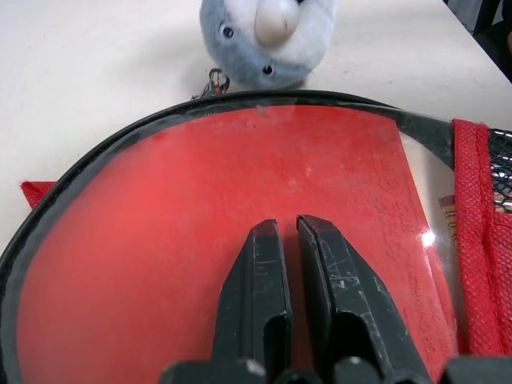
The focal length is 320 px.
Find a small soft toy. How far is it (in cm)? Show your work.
Position in the image: (266, 43)
Opposite edges: (206, 44), (328, 44)
Size in the image = 328 - 206 = 122 px
Actual size ≈ 6.5 cm
Distance from the camera = focal length · actual size / size in the image = 320 · 6.5 / 122 = 17.0 cm
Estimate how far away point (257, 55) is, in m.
0.162
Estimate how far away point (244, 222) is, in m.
0.116
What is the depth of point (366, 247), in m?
0.104
